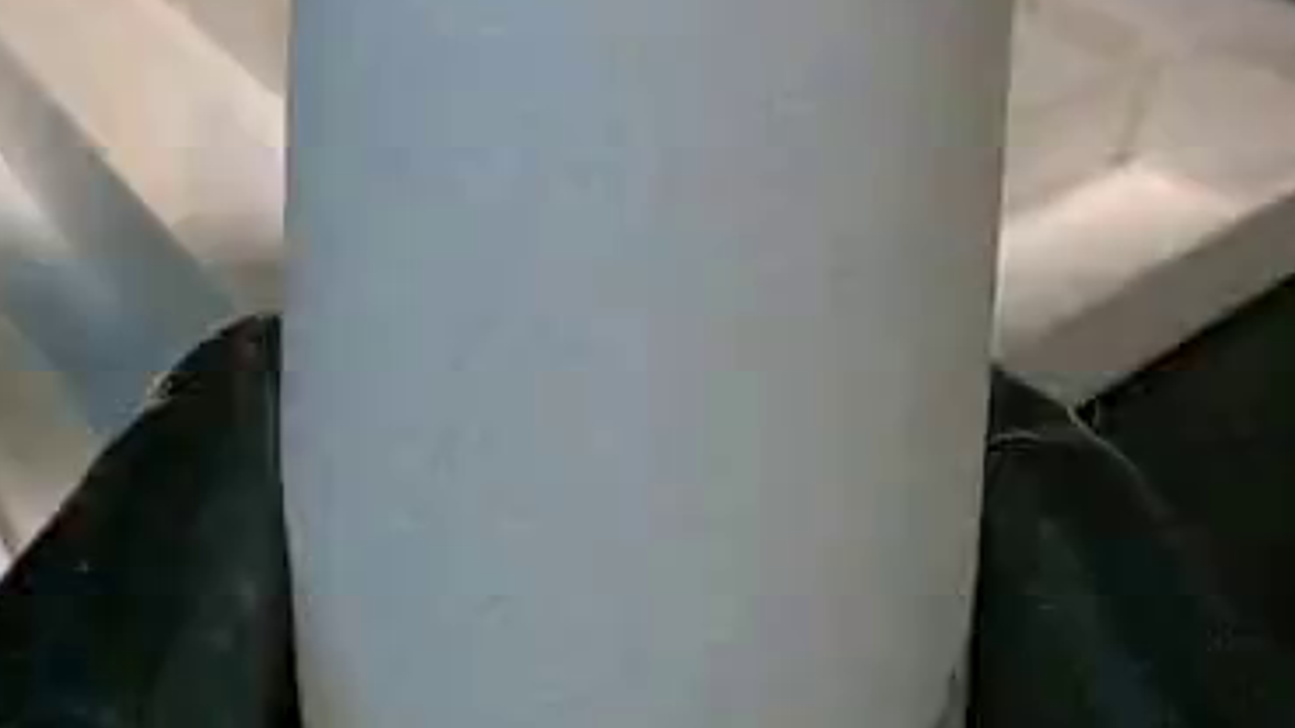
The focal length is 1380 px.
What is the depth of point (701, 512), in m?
0.073
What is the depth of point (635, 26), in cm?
6.9
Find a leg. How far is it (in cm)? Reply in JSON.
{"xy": [638, 264], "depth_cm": 7.0}
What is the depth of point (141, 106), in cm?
30.1
